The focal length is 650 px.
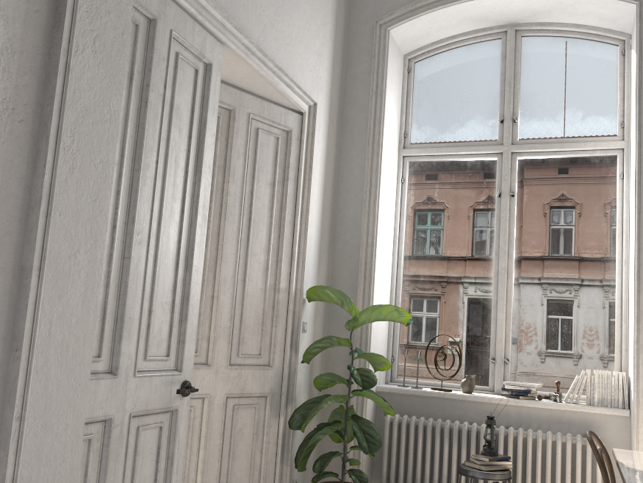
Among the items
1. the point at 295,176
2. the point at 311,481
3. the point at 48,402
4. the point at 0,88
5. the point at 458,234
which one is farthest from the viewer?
the point at 458,234

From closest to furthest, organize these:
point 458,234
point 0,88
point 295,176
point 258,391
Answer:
point 0,88
point 258,391
point 295,176
point 458,234

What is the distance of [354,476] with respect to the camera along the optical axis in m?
4.16

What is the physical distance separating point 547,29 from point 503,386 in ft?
9.36

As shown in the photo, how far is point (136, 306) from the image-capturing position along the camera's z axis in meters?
2.88

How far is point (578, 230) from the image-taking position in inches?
194

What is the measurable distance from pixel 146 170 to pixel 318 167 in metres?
2.03

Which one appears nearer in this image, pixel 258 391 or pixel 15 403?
pixel 15 403

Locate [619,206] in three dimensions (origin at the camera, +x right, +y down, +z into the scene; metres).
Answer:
(2.22, -0.26, 4.83)

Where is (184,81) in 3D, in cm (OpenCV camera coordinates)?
(-68, -79, 325)

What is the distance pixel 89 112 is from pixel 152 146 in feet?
1.44

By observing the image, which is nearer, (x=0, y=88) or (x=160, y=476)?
(x=0, y=88)

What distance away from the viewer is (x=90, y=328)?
2586 millimetres

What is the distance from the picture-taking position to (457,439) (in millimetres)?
4610

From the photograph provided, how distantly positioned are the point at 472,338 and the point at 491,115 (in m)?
1.82

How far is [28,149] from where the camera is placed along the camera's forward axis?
7.50 ft

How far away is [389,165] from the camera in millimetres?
5242

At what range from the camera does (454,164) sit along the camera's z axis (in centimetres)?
536

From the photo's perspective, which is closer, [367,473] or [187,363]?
[187,363]

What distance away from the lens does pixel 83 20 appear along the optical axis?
253cm

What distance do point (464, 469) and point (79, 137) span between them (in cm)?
306

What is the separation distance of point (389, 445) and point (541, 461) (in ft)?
3.56

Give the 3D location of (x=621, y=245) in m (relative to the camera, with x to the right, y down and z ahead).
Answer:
(2.21, 0.03, 4.79)
